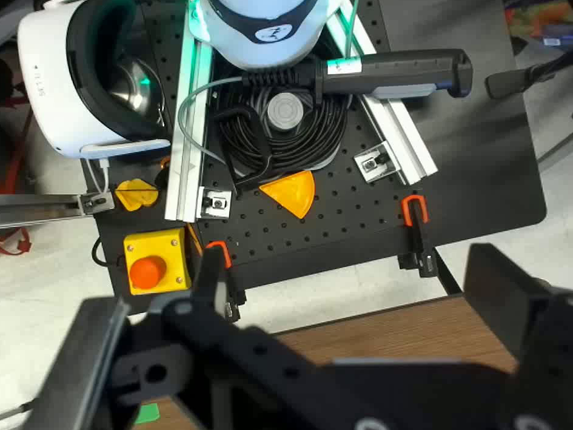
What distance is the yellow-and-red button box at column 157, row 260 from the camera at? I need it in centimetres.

54.8cm

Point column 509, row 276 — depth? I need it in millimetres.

137mm

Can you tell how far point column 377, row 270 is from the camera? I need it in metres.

1.249m

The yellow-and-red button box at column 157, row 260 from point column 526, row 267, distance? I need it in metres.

1.079m

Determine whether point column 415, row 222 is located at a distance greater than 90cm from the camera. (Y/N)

N

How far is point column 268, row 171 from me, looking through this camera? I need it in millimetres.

563mm

